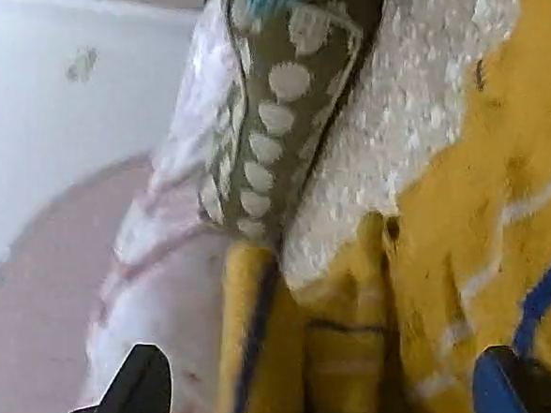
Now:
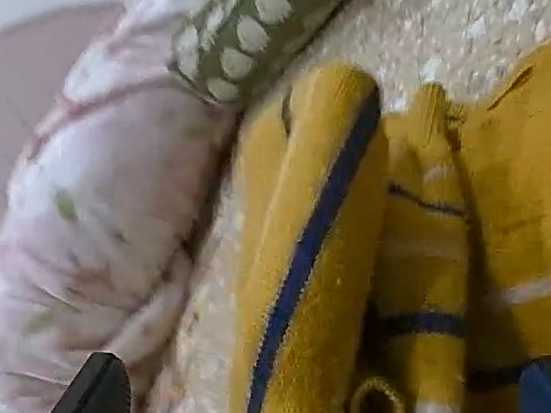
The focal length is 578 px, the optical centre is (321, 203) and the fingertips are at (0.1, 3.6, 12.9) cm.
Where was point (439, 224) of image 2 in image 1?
[360, 343]
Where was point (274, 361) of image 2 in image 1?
out of view
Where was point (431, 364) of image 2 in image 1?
out of view
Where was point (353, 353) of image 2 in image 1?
out of view
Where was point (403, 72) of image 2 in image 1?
[375, 190]
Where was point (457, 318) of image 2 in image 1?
out of view
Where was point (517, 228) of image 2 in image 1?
[413, 338]
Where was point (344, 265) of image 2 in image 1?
[271, 396]
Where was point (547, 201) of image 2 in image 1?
[422, 316]
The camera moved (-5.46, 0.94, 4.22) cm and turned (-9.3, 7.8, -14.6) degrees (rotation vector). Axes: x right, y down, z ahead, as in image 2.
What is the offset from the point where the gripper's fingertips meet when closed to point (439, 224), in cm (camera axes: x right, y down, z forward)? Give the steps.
Same point in image 1: (360, 343)
Lens distortion: small
With the camera's turn undone = (360, 343) rotated by (9.3, -7.8, 14.6) degrees = (258, 243)
Disparity in x = 258 - 439 = -181 px
Pixels from centre = 258 - 321 = -63 px
Depth = (focal length × move right - pixels from centre × move ahead) / disparity = (578 × (-5.46) - (-63) × 4.22) / (-181) = (-3155.88 - (-265.86)) / (-181) = -2890.02 / (-181) = 16.0 cm
Right of the camera = (x - centre x) × depth / focal length = (439 - 321) × 16.0 / 578 = 3.3 cm
Down from the camera = (y - centre y) × depth / focal length = (224 - 203) × 16.0 / 578 = 0.6 cm
From the fingertips = (right, down, depth) - fingertips = (3.3, 0.6, 16.0) - (0.1, 3.6, 12.9) = (3.2, -3.0, 3.1) cm
Would the fingertips close on that exact spot? no
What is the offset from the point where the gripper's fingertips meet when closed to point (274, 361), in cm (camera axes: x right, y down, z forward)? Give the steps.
Same point in image 1: out of view, so can't triangulate
Depth by eye ≈ 12.5 cm
Right of the camera = (x - centre x) × depth / focal length = (274 - 321) × 12.5 / 578 = -1.0 cm
Down from the camera = (y - centre y) × depth / focal length = (361 - 203) × 12.5 / 578 = 3.4 cm
From the fingertips = (right, down, depth) - fingertips = (-1.0, 3.4, 12.5) - (0.1, 3.6, 12.9) = (-1.1, -0.2, -0.4) cm
Would the fingertips close on that exact spot? yes
